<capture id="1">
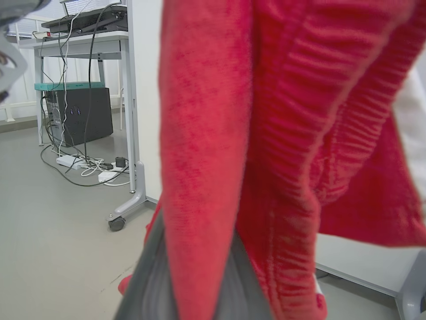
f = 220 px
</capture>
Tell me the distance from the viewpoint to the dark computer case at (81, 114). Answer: 174 cm
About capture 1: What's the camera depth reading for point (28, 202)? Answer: 100 cm
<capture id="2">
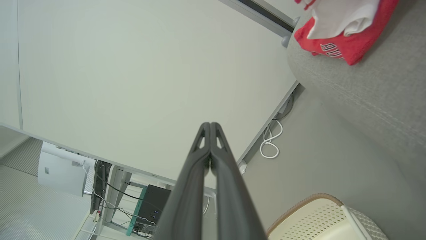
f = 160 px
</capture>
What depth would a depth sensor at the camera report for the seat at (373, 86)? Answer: 18 cm
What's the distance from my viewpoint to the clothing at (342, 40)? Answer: 19 cm
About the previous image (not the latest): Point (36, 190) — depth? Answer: 110 cm
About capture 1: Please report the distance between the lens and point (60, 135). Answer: 166 cm
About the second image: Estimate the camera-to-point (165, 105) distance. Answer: 78 cm
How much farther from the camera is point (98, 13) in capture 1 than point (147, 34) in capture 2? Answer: 23 cm
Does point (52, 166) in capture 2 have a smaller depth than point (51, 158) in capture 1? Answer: Yes
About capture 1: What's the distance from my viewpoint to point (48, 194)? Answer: 107 cm
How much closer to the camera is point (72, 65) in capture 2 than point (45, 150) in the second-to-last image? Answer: 98 cm
